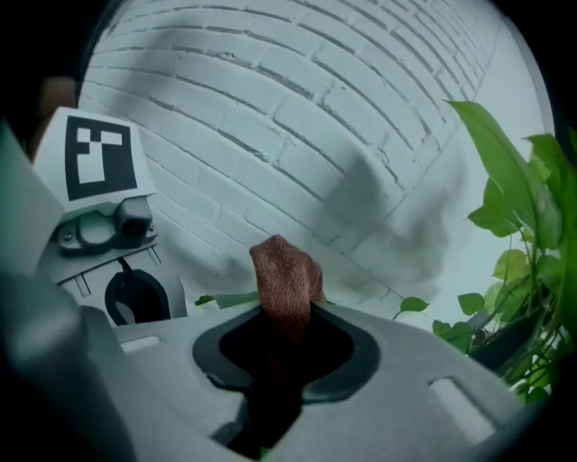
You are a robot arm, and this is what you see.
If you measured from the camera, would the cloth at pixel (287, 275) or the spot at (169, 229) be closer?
The cloth at pixel (287, 275).

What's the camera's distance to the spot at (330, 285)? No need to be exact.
Approx. 14 in.

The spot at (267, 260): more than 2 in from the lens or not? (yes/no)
Yes.

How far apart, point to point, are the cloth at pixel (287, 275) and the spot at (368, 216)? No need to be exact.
Approx. 9 in.

